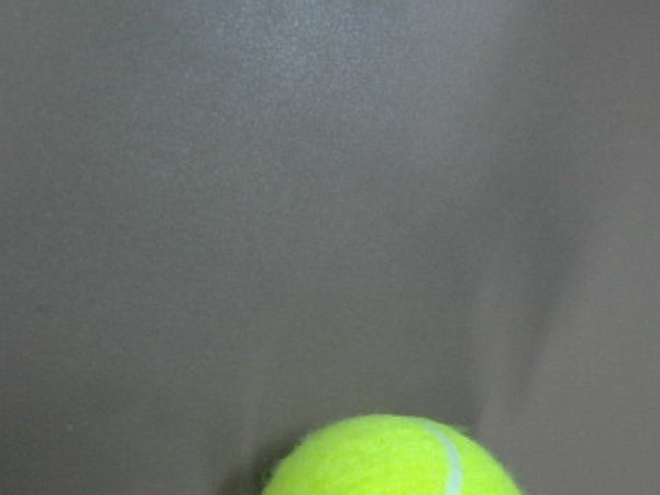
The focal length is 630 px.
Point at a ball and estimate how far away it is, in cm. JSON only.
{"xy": [376, 479], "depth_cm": 13.4}
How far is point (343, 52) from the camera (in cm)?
18.5
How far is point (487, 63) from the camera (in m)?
0.203
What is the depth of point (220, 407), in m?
0.170
